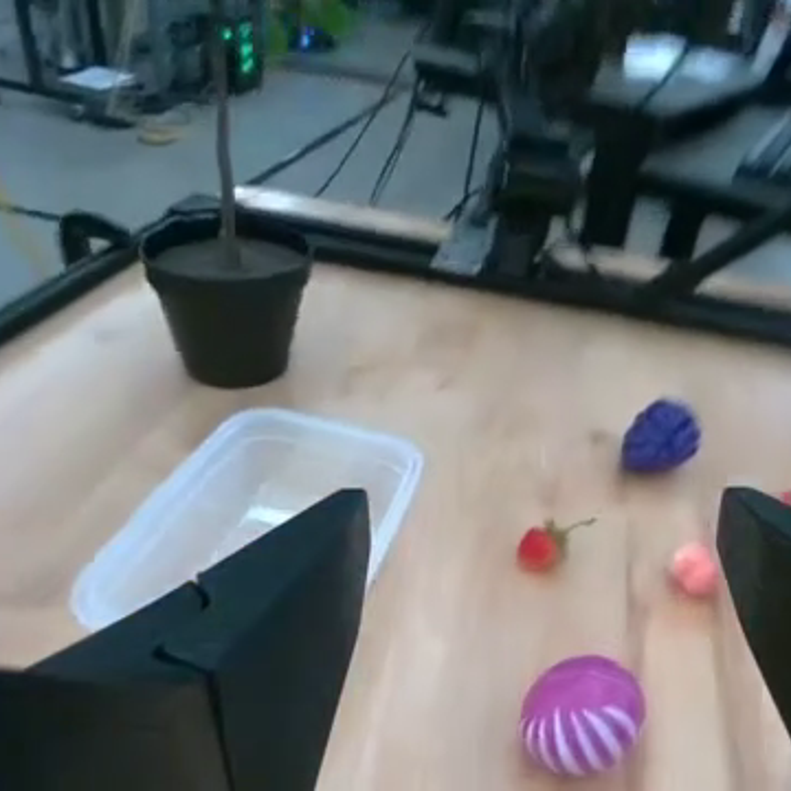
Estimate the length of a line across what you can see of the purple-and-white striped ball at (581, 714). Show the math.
True span ≈ 4.9 cm
Opposite edges: (530, 689), (634, 741)
Span in pixels = √((634 - 530)² + (741 - 689)²) = 116 px
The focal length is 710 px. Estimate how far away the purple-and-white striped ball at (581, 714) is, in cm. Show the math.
Depth = focal length · true span / span in pixels = 710 · 4.9 / 116 = 30.0 cm
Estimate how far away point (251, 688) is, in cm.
6.6
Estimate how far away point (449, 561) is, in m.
0.423
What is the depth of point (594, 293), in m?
0.736
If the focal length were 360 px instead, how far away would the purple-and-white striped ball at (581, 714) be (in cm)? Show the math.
Depth = focal length · true span / span in pixels = 360 · 4.9 / 116 = 15.2 cm
